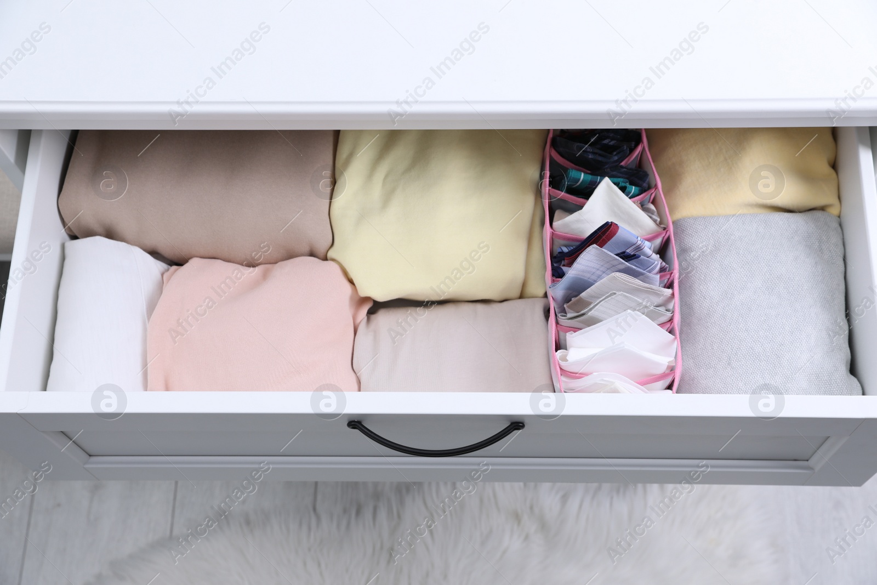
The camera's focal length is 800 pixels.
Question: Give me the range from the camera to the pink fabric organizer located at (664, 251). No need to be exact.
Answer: Around 76 centimetres.

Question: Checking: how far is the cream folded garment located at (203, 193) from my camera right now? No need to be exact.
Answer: Around 78 centimetres.

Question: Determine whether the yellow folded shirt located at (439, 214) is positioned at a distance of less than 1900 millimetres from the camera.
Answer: Yes.

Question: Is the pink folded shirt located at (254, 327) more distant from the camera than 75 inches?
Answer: No.

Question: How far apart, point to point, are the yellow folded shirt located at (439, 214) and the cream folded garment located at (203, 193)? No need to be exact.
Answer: Around 23 centimetres.

